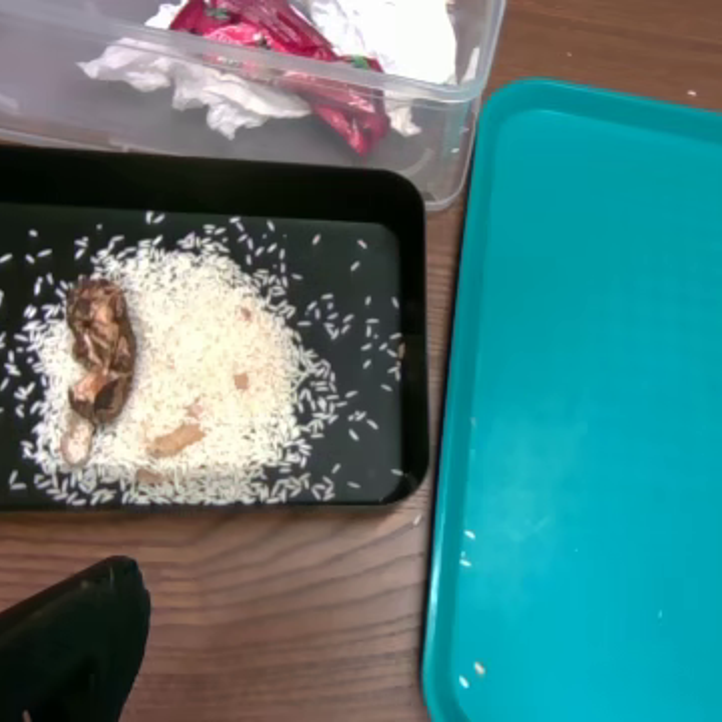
Q1. How long do you think the small brown food scrap at (101,327) is?
A1. 2.9 inches.

Q2. Judging by the image, how wide do you think the small brown food scrap at (101,327) is?
A2. 1.2 inches.

